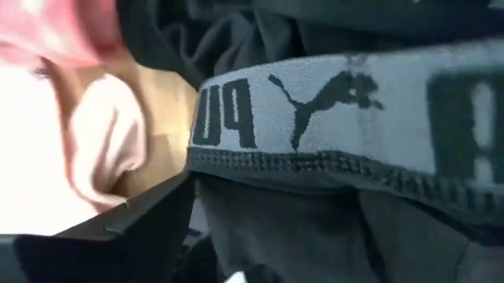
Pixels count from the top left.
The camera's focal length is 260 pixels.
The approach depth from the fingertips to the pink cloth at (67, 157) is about 4.7 centimeters.
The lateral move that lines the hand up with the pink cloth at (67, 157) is 12.6 centimeters to the left.
